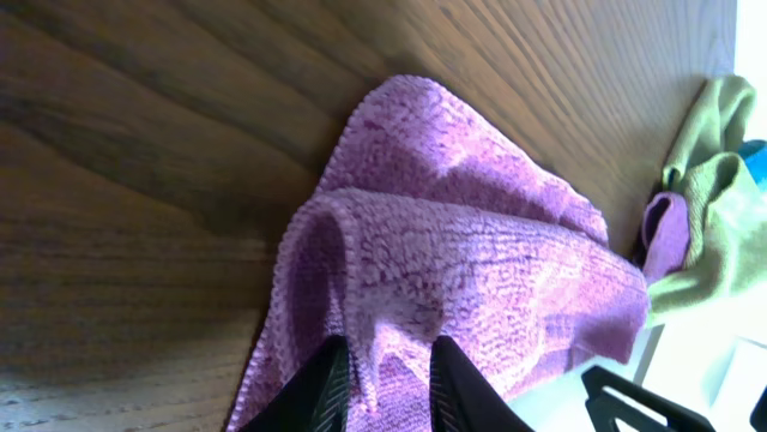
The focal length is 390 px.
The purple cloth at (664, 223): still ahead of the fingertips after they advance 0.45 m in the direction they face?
no
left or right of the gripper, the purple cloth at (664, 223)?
right
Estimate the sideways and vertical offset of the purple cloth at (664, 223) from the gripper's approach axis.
right by 0.283 m / down by 0.106 m
